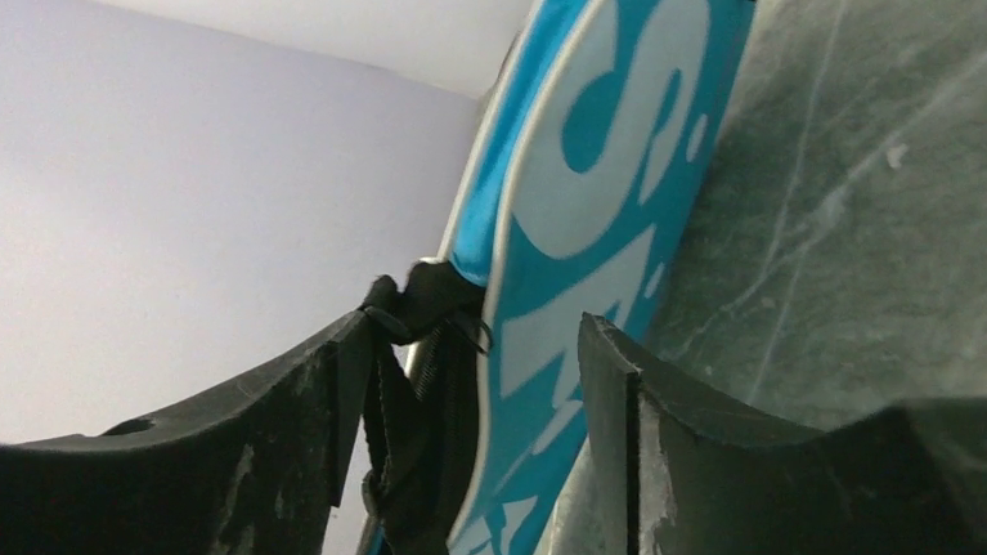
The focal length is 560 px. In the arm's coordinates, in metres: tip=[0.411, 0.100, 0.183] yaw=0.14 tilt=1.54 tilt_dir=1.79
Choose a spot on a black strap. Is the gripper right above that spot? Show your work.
Black strap: at (409, 312)
Going straight down, the gripper lands at: (936, 402)
Gap right in the picture ≈ -0.016 m
Gap up in the picture ≈ 0.009 m
Picture right, in the arm's axes = (cos(yaw), sin(yaw)) = (cos(0.14), sin(0.14)) = (0.990, 0.140)
Picture up, in the arm's axes = (-sin(yaw), cos(yaw)) = (-0.140, 0.990)
Move = gap right × picture right + gap up × picture up = -0.016 × (0.990, 0.140) + 0.009 × (-0.140, 0.990) = (-0.017, 0.007) m
Goal = tip + move = (0.411, 0.100) + (-0.017, 0.007) = (0.394, 0.107) m
Distance to move = √((-0.017)² + 0.007²) = 0.018 m
Lined up (within 0.02 m)? 0.018 < 0.02, so yes
